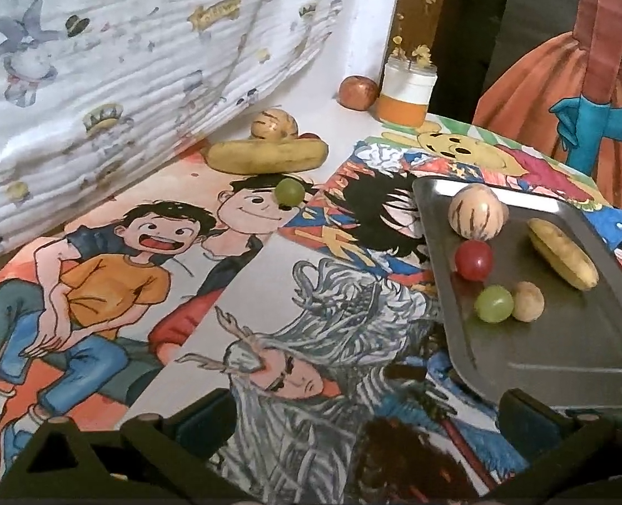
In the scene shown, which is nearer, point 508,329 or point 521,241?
point 508,329

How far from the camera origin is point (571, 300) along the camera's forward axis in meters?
0.285

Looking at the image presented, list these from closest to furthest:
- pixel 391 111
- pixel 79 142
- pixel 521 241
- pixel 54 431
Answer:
pixel 54 431 → pixel 79 142 → pixel 521 241 → pixel 391 111

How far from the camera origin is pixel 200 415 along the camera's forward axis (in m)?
0.107

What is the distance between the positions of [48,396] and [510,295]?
0.285 metres

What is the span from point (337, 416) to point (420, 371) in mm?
57

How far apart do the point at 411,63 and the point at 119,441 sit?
60.8cm

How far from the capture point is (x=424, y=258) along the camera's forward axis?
314 mm

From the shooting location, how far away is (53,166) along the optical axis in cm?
22.6

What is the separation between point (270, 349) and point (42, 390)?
128 mm

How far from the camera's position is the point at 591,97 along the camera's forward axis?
683mm

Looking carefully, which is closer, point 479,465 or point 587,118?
point 479,465

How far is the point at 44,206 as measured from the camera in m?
0.234

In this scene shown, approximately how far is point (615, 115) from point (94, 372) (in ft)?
3.180

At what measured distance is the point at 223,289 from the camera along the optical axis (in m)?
0.255

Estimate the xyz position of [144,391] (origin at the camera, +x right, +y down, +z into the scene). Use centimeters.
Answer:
(-8.2, 6.5, 18.0)

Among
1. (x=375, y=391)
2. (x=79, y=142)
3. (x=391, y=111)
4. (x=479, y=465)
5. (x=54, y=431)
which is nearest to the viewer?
(x=54, y=431)

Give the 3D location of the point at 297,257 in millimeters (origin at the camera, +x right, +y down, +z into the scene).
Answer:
(-10, 3, 285)

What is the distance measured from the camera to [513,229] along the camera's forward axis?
0.371m

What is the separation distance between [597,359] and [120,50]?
0.396m

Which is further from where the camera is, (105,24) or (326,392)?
(105,24)

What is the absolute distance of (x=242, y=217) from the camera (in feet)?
1.085

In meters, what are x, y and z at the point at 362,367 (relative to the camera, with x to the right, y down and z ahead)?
(0.027, 0.061, 0.212)
